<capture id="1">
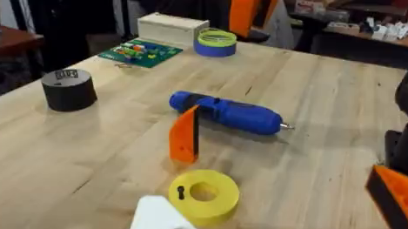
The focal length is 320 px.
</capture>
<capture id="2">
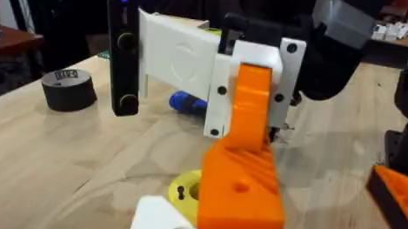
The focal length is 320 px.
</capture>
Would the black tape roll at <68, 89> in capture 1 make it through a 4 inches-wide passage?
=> yes
